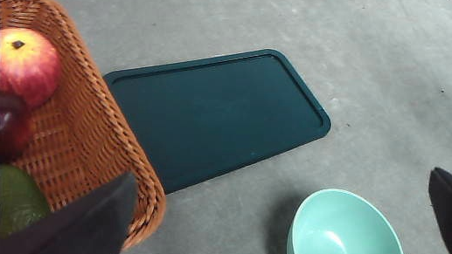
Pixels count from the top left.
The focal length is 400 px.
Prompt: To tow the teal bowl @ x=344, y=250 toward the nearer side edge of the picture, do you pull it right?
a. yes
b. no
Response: a

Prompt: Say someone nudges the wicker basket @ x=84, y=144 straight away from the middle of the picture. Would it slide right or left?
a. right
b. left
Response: b

